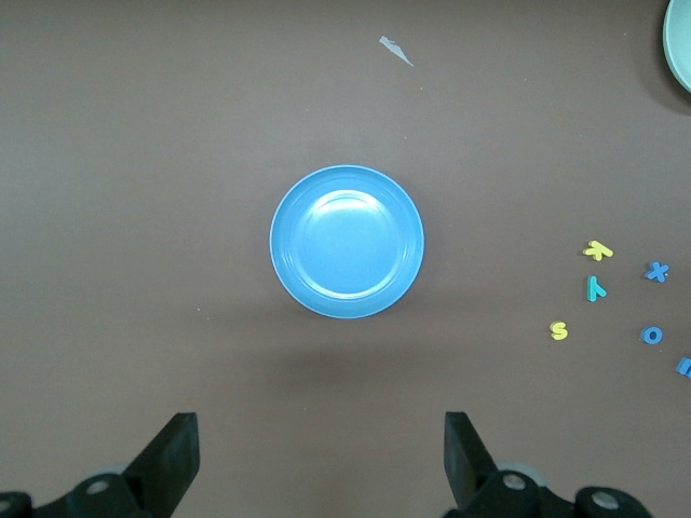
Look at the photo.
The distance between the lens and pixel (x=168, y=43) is 532 mm.
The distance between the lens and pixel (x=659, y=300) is 569 mm.
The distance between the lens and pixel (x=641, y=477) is 595 mm.
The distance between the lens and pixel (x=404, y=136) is 545 mm.
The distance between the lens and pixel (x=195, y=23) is 530 mm.
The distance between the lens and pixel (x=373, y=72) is 537 mm.
